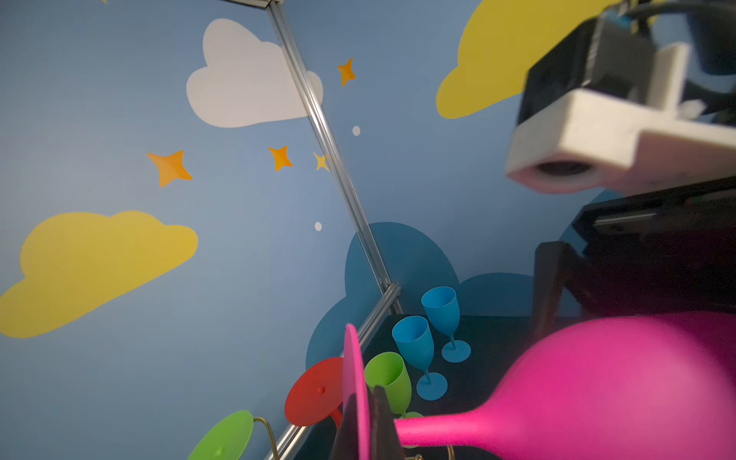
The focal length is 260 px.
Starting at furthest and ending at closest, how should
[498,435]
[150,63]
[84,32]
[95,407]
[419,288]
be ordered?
[419,288]
[150,63]
[84,32]
[95,407]
[498,435]

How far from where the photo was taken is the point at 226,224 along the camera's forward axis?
536 mm

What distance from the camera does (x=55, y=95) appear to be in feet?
1.206

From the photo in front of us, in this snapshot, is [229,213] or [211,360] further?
[229,213]

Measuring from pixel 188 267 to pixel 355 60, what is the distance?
1.934ft

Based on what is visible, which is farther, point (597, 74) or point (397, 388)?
point (397, 388)

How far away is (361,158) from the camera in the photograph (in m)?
0.767

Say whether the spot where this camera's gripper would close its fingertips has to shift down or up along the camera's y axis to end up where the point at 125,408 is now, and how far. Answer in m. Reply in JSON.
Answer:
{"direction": "down", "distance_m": 0.163}

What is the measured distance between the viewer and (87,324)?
36.9 cm

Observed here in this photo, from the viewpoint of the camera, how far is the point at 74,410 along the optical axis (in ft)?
1.150

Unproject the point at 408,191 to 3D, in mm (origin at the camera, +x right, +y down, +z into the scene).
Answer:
(131, -170, 745)

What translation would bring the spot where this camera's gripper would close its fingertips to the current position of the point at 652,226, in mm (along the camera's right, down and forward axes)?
(146, -65, 36)

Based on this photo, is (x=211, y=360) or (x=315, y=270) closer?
(x=211, y=360)

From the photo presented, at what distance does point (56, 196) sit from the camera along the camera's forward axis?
1.176 feet

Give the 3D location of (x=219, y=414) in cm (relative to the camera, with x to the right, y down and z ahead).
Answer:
(-27.1, 28.0, 49.2)

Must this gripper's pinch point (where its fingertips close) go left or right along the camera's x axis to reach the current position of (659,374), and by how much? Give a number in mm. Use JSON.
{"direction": "right", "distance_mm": 107}

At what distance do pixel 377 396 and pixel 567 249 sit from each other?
0.469 feet

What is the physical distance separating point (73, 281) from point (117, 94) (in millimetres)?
284

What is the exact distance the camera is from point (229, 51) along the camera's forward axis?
578 mm

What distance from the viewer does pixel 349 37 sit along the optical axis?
630 mm

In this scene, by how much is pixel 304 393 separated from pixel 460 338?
56.1 cm

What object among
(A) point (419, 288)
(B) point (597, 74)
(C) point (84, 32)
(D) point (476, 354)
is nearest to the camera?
(B) point (597, 74)

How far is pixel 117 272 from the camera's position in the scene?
1.310 feet

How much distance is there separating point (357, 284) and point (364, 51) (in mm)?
595

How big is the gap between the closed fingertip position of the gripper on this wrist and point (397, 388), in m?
0.408

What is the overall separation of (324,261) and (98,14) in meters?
0.587

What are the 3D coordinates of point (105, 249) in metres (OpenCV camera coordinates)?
(-0.389, -0.011, 0.391)
